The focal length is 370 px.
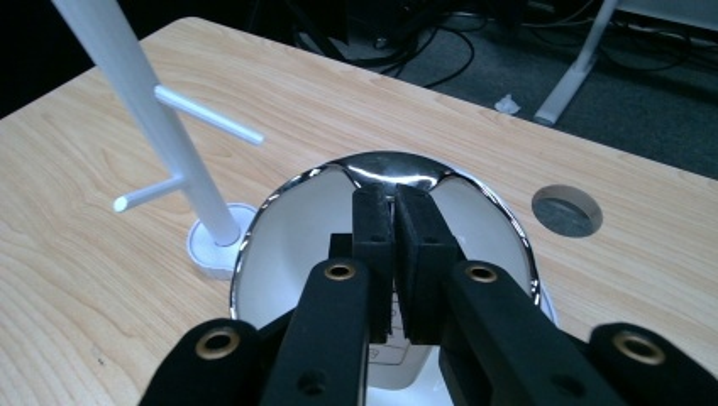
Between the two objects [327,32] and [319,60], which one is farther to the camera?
[327,32]

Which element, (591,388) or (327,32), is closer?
(591,388)

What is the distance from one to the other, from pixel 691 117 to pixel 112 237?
5.429 ft

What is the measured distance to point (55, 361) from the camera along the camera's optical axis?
23.6 centimetres

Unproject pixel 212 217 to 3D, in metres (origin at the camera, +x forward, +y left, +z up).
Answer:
(0.240, 0.095, -0.010)

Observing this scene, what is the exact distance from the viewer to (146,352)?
0.769 ft

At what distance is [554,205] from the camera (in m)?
0.297

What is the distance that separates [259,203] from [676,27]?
1922 millimetres

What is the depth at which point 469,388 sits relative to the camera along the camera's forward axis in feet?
0.217

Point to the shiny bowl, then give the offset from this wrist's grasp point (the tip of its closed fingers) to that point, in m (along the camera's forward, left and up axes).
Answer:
[390,170], offset (0.044, -0.005, 0.020)

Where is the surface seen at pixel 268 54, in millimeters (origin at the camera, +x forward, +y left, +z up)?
(443, 109, 179)

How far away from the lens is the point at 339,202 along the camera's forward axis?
0.616 feet

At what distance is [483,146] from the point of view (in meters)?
0.323

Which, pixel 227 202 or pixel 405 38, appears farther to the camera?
pixel 405 38

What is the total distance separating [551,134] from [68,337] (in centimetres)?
40.5

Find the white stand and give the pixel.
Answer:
[154, 119]

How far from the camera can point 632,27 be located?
1.536m

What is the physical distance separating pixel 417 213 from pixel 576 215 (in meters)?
0.251

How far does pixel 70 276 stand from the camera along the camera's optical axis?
274mm
